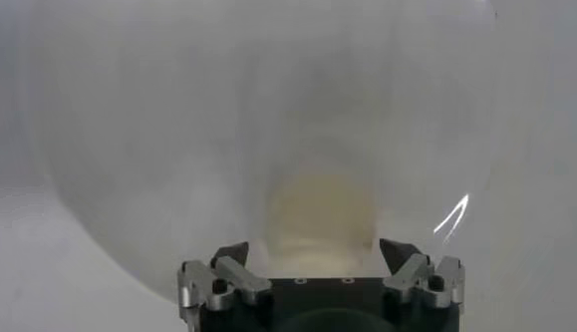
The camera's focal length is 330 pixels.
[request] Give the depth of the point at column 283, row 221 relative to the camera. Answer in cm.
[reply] 23.9
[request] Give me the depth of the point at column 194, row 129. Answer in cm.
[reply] 21.3
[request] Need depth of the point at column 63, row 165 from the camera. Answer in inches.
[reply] 7.8
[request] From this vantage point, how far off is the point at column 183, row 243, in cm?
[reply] 22.5
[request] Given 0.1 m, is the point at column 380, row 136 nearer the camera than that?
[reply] Nope.
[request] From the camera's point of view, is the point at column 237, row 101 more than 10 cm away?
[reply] Yep.
